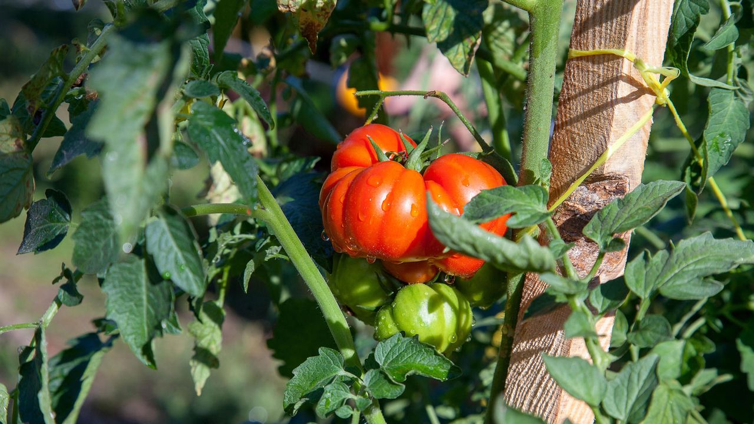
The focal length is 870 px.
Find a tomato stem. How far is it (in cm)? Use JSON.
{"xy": [426, 95], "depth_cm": 51.7}
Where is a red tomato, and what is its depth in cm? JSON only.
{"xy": [398, 202], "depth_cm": 45.2}
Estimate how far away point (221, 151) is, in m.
0.367
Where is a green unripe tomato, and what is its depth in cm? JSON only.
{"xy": [427, 316], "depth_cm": 48.5}
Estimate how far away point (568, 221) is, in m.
0.468
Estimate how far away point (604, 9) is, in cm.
44.8
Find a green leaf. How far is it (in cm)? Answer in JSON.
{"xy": [128, 123], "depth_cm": 31.1}
